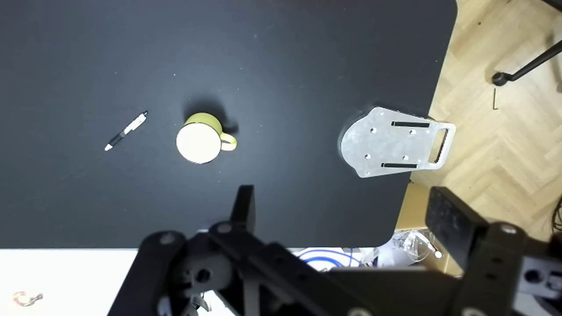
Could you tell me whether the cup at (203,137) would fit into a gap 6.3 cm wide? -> no
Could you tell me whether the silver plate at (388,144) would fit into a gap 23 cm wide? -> yes
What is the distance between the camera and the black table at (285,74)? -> 71.9 cm
